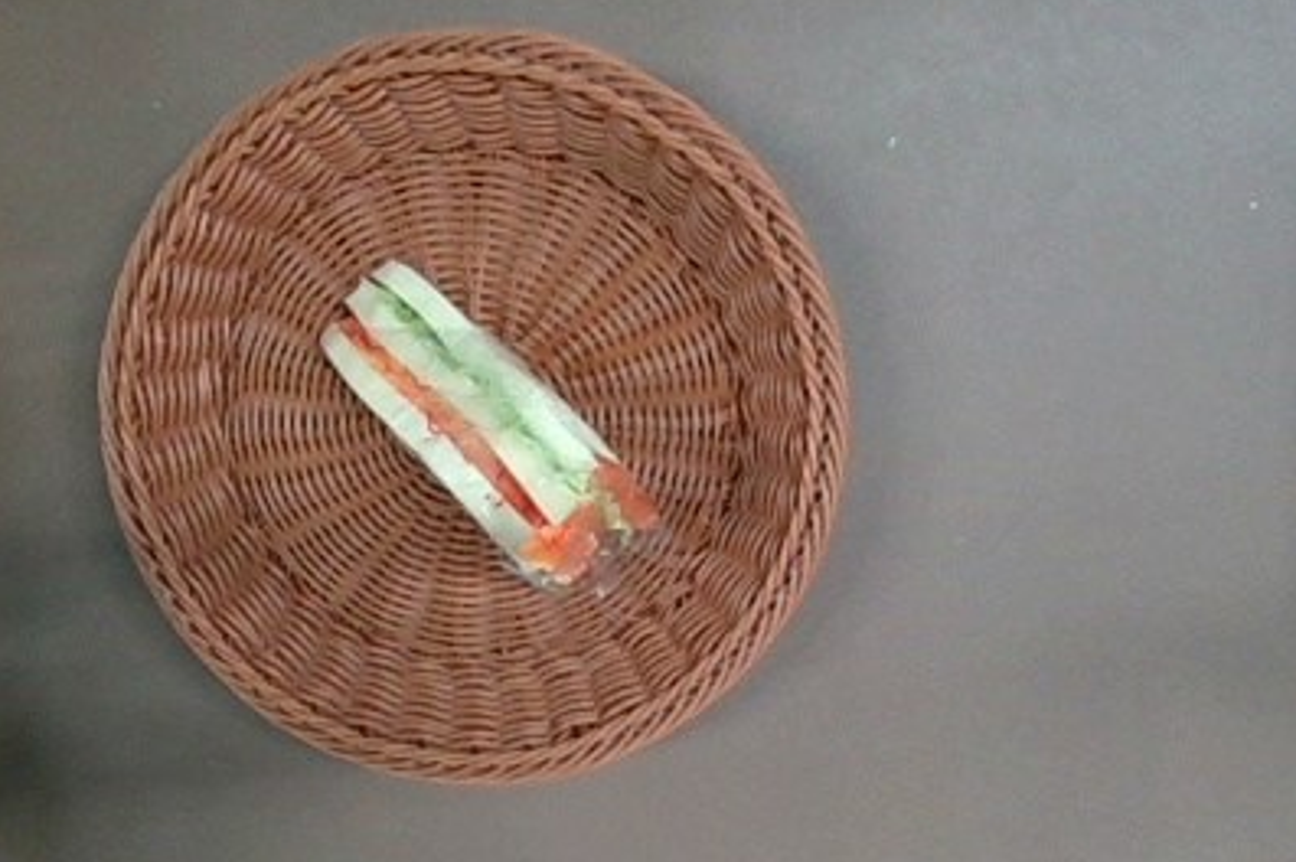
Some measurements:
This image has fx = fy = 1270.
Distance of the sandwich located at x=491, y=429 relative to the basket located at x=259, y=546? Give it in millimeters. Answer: 153 millimetres
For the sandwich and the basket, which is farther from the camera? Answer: the basket
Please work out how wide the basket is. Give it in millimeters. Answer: 292 millimetres
